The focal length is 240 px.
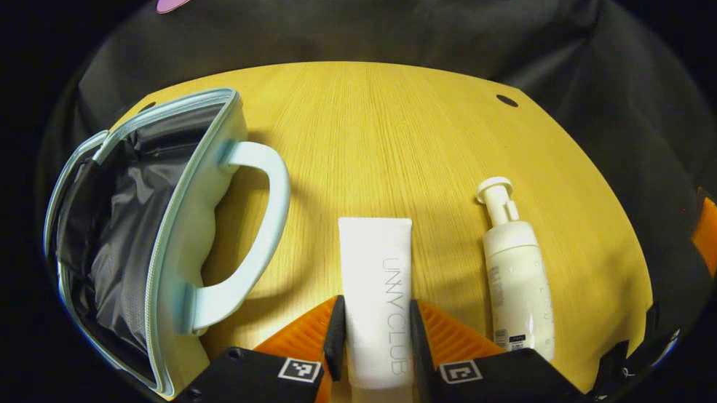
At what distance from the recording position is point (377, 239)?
13.7 centimetres

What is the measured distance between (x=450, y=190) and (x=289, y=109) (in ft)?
0.807

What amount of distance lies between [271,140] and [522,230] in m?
0.270

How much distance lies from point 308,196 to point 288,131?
0.386ft

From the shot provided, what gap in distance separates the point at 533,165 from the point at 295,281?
32.7 centimetres

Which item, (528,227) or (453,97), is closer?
(528,227)

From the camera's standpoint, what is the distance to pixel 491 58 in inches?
16.24

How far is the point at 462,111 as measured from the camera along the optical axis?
320 mm

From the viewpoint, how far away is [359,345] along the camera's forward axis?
110 mm

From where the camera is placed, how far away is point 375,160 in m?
0.233

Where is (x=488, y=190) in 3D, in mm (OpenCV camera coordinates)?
(114, -12, 182)

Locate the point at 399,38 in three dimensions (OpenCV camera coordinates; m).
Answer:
(0.081, -0.425, 0.401)

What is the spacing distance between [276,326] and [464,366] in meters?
0.122

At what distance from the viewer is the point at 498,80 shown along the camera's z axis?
460mm

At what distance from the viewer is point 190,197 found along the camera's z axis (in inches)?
4.42

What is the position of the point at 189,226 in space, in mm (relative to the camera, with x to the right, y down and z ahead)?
(-101, 16, 111)

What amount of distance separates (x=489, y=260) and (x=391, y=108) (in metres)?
0.261

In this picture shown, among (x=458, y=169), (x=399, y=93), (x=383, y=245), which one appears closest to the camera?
(x=383, y=245)

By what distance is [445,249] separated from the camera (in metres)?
0.173

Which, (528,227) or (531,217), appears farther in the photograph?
(531,217)

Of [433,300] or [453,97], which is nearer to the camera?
[433,300]

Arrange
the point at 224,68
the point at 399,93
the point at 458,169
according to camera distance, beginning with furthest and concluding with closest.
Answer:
1. the point at 224,68
2. the point at 399,93
3. the point at 458,169

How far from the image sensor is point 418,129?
0.901ft
